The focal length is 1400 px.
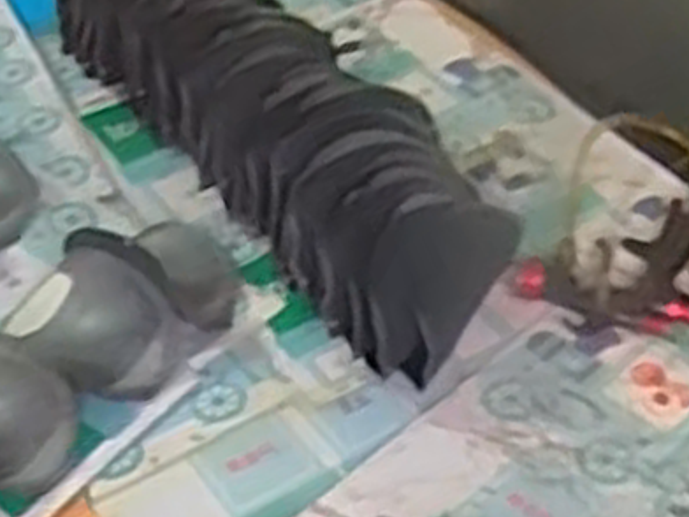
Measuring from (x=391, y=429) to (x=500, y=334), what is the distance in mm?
123

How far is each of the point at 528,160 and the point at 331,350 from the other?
1.019ft

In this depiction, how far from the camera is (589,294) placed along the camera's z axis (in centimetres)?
108.4

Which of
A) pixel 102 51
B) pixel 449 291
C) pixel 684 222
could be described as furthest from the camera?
pixel 102 51

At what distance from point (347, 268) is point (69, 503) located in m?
0.25

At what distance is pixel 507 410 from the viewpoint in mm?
1018

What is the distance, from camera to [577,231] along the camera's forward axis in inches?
44.46

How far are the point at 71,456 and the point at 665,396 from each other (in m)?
0.43

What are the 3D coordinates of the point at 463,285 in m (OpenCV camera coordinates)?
(0.084, 0.019, 0.993)

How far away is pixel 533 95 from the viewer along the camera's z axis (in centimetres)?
133.9

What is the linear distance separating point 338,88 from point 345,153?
10.6 cm

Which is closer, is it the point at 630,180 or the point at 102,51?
the point at 630,180

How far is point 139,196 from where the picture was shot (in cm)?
124.2

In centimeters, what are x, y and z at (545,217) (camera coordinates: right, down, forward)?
(16.6, -3.4, 114.5)

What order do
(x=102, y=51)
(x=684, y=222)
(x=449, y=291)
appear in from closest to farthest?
(x=449, y=291)
(x=684, y=222)
(x=102, y=51)

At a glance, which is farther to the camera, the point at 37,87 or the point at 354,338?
the point at 37,87

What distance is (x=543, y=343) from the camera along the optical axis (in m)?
1.06

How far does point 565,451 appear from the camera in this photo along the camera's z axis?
98.8 centimetres

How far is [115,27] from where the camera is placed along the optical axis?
51.32 inches

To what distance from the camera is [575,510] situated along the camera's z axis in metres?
0.95

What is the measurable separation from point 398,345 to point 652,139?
1.116 ft

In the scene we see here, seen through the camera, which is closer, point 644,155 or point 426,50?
point 644,155

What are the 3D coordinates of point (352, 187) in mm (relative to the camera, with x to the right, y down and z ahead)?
(6, -54, 1055)
